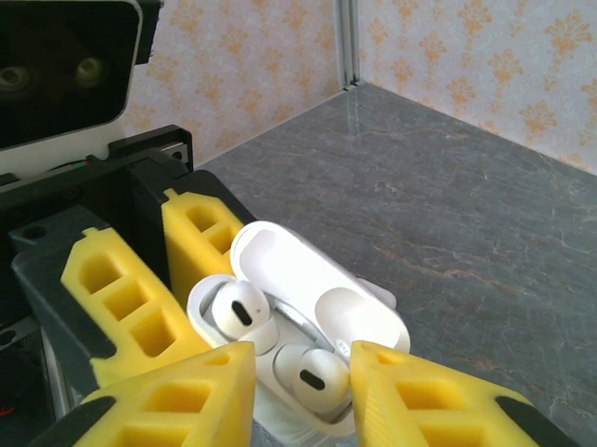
How far across, left or right, is the charging case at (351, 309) from the jaws (metres)? -> 0.014 metres right
how far to strafe and how far to raise or lower to aim at the white earbud at (315, 374)
Give it in metres. -> 0.003 metres right, 0.005 metres down
How much further along its pointing direction must the tool tip go to reach the level of the charging case (metres)? -> 0.014 metres
